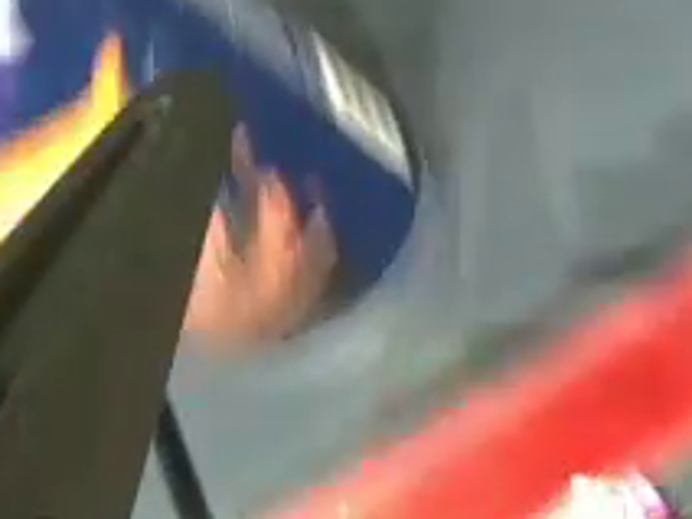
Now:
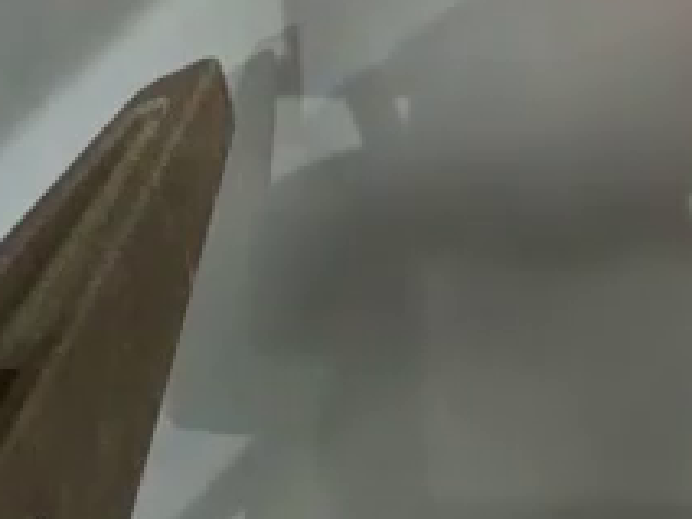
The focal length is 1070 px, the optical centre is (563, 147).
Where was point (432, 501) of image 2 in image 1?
out of view
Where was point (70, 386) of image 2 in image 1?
on the gripper
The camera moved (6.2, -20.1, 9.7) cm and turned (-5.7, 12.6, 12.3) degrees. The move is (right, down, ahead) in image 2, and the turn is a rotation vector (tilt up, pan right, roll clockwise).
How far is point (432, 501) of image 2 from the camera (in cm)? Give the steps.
Match in image 1: out of view, so can't triangulate
Depth by eye ~ 13.8 cm
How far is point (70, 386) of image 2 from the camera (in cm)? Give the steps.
Match in image 1: it moves with the camera, so can't triangulate
Depth by eye ~ 8.5 cm
